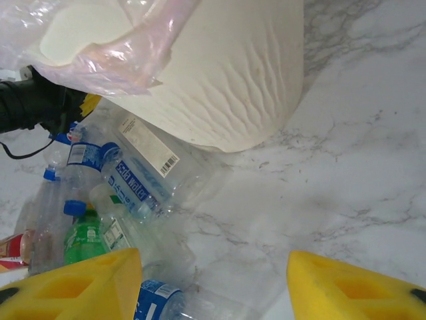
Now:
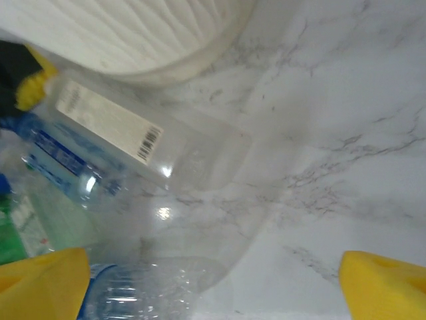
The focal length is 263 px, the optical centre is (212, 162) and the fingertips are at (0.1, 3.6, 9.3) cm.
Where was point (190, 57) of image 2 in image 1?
[241, 135]
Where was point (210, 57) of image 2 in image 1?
[260, 136]
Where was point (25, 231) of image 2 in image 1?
[113, 248]
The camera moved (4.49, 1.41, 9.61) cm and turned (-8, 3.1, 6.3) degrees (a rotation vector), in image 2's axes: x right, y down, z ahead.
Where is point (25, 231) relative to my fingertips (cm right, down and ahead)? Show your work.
Same point in image 1: (113, 248)
Lens distortion: small
Without the rotation = (113, 248) rotated by (8, -3.1, -6.3) degrees = (109, 221)
Parallax in x = 109 - 25 = 84 px
Pixels from centre = 109 - 212 = -103 px
Depth = (focal length × move right - pixels from centre × move ahead) / parallax = (263 × 4.49 - (-103) × 9.61) / 84 = (1180.87 - (-989.83)) / 84 = 2170.7 / 84 = 25.8 cm
Right of the camera ≈ -18.6 cm
Down from the camera ≈ 6.9 cm
Offset = (right, down, depth) - fingertips = (-18.6, 6.9, 25.8) - (0.1, 3.6, 9.3) = (-18.7, 3.3, 16.5) cm
Would the fingertips close on that exact spot? no
